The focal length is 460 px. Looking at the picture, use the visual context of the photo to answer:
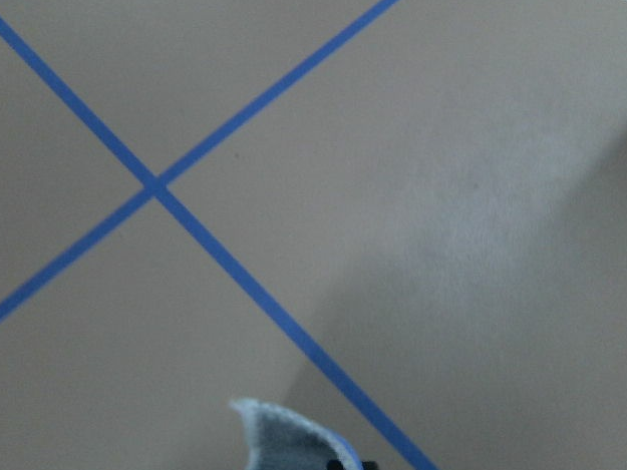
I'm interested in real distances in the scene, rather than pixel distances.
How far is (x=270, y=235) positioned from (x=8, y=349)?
17.5 centimetres

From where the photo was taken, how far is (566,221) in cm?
33.0

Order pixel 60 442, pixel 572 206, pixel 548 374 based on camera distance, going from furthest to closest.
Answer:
pixel 572 206
pixel 548 374
pixel 60 442

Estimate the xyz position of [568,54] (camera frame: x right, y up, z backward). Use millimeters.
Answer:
(208, 147, -377)

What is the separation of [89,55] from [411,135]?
0.823ft

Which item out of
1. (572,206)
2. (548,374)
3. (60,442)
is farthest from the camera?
(572,206)

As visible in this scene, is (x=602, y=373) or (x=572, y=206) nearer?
(x=602, y=373)

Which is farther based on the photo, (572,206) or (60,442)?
(572,206)

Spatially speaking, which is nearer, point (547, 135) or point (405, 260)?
point (405, 260)

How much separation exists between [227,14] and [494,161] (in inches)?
9.36

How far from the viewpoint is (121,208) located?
315 mm

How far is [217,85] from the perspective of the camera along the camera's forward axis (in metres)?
0.349

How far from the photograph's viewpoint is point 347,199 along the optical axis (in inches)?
12.83

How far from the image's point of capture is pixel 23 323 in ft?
0.945

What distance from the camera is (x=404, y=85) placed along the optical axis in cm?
35.8

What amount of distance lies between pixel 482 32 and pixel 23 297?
391mm

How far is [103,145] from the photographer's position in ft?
1.079

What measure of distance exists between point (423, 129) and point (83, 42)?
0.878 ft

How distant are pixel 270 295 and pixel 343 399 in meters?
0.079

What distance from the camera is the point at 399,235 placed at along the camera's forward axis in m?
0.320

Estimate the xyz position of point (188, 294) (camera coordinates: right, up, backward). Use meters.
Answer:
(-0.081, -0.038, -0.299)

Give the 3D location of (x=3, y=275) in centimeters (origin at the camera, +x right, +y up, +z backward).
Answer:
(-19.9, -2.6, -29.7)

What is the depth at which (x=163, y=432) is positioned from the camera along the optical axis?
0.897 feet
